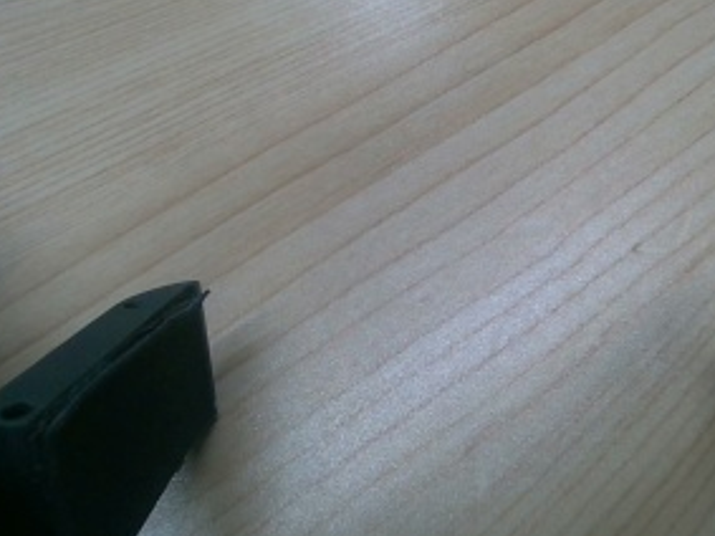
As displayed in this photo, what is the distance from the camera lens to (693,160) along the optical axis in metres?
0.11

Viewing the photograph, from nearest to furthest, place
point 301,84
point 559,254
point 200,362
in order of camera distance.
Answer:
point 200,362
point 559,254
point 301,84

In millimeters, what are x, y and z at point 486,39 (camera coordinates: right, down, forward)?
(32, -57, 133)

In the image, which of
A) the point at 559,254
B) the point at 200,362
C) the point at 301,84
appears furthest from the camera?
the point at 301,84

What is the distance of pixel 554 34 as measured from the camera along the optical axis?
0.13 metres

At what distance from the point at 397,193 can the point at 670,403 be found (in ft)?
0.21

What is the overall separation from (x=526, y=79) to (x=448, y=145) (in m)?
0.03

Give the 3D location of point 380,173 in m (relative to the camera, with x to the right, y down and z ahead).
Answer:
(0.005, -0.020, 0.118)

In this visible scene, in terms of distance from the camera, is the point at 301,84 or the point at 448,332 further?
the point at 301,84

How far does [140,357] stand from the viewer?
70 mm

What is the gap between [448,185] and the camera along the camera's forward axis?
0.12 m

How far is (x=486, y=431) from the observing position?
9.2 centimetres

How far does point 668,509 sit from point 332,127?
9.9 centimetres

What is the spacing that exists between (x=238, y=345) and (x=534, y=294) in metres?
0.06

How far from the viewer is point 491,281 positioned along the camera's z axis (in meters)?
0.10

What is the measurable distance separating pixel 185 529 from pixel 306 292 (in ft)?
0.15

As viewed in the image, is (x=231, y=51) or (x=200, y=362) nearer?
(x=200, y=362)

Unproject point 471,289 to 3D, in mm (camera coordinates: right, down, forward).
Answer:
(22, 4, 104)

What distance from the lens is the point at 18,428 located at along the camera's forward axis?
0.06 metres

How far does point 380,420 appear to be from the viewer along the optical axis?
9.5cm

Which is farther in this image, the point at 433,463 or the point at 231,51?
the point at 231,51

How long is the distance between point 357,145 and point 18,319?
7.5 cm

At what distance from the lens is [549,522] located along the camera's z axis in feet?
0.28
